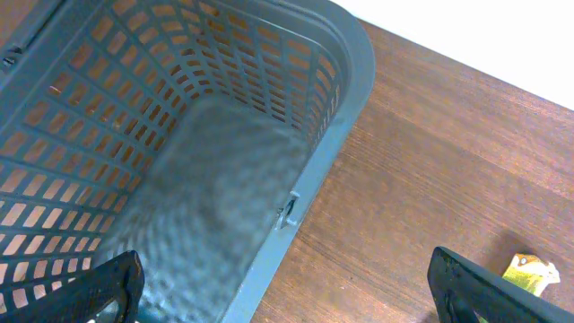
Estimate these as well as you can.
[request] Is distance camera to the grey basket at pixel (179,135) smaller than 1 metre?
[reply] yes
[request] Is distance camera to the spot at (189,99) smaller than 1 metre?
[reply] yes
[request] Is distance camera to the spot at (424,252) smaller than 0.2 metres?
[reply] no
[request] Is distance camera to the spot at (382,268) smaller than 0.73 metres?
[reply] yes
